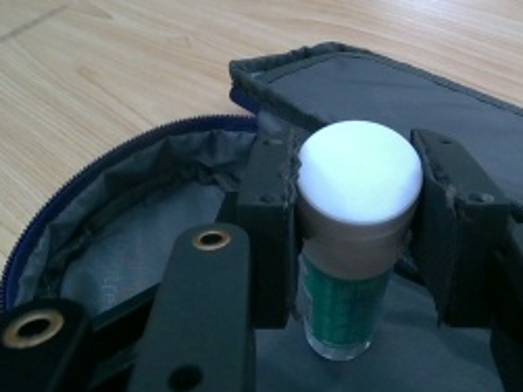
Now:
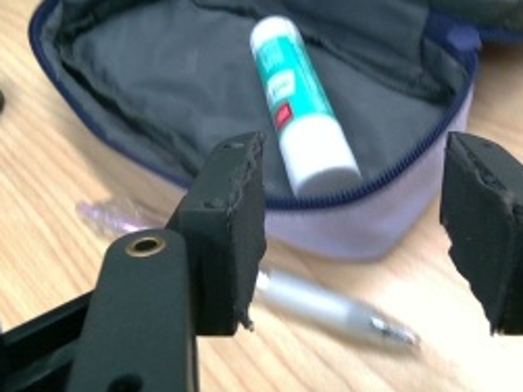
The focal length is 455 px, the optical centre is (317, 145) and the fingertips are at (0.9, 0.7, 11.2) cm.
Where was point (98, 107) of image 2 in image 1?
out of view
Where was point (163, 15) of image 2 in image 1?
[187, 213]
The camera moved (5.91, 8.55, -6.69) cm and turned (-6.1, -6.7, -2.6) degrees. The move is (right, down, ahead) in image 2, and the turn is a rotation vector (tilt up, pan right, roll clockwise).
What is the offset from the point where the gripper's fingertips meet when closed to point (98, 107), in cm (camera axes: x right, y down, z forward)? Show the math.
In image 1: out of view, so can't triangulate
Depth by eye ≈ 20.8 cm
Right of the camera = (x - centre x) × depth / focal length = (98 - 317) × 20.8 / 455 = -10.0 cm
Down from the camera = (y - centre y) × depth / focal length = (107 - 145) × 20.8 / 455 = -1.7 cm
From the fingertips = (right, down, depth) - fingertips = (-10.0, -1.7, 20.8) - (0.9, 0.7, 11.2) = (-10.9, -2.4, 9.6) cm
Would closing now pinch that exact spot? no
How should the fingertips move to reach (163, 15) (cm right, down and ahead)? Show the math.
In image 1: (187, 213)
Lens distortion: small
With the camera's turn undone = (187, 213) rotated by (6.1, 6.7, 2.6) degrees = (242, 158)
Shift in y = 158 - 15 = 143 px
Pixels from centre = 158 - 145 = 13 px
Depth = (focal length × move down - pixels from centre × move ahead) / shift = (455 × 8.55 - 13 × (-6.69)) / 143 = (3890.25 - (-86.97)) / 143 = 3977.22 / 143 = 27.8 cm
Right of the camera = (x - centre x) × depth / focal length = (163 - 317) × 27.8 / 455 = -9.4 cm
Down from the camera = (y - centre y) × depth / focal length = (15 - 145) × 27.8 / 455 = -7.9 cm
From the fingertips = (right, down, depth) - fingertips = (-9.4, -7.9, 27.8) - (0.9, 0.7, 11.2) = (-10.3, -8.6, 16.6) cm
Would closing now pinch that exact spot? no
